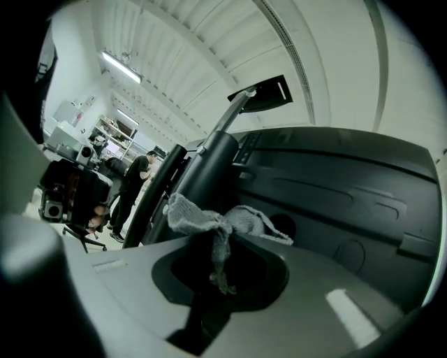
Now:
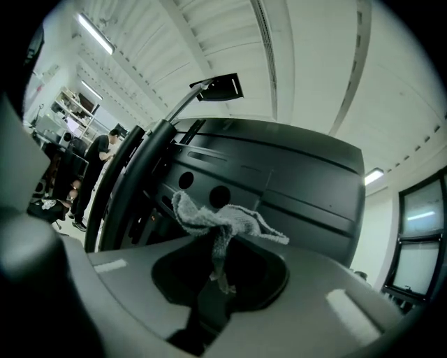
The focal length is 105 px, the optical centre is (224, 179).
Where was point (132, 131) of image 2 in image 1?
[172, 151]
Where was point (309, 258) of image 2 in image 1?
on the gripper
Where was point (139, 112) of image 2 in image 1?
[174, 135]
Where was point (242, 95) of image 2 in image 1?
[290, 100]
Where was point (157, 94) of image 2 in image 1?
[189, 116]
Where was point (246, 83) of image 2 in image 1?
hidden
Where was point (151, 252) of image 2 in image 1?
on the gripper
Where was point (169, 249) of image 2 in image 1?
on the gripper
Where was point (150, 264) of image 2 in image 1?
on the gripper
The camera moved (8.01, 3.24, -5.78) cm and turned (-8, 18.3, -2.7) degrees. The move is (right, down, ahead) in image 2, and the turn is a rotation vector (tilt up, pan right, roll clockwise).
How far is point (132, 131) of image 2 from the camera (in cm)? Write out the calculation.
In image 1: (172, 151)
Lens distortion: too large to triangulate
Depth ≈ 28.2 cm
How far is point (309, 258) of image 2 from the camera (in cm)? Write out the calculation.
In image 1: it moves with the camera, so can't triangulate
Depth ≈ 4.2 cm
